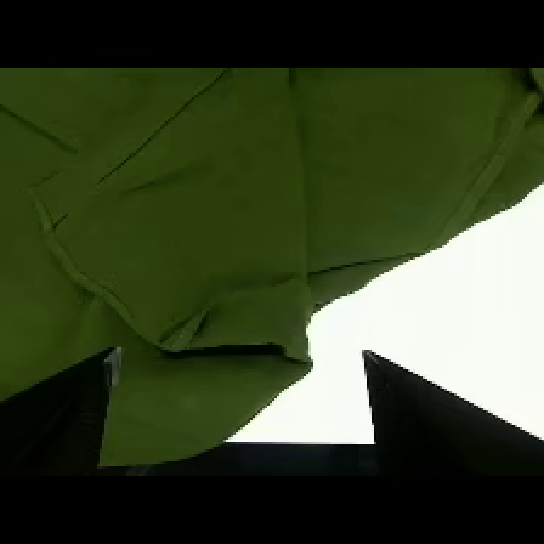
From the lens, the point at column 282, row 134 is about 0.30 m away.
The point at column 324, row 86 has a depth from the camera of 0.30 m.
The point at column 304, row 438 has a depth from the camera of 0.33 m.
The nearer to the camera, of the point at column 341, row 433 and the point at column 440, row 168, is the point at column 440, row 168.
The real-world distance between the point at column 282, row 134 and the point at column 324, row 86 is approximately 0.04 m.
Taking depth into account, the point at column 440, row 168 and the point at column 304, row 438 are 0.17 m apart.
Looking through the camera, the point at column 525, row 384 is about 0.31 m away.
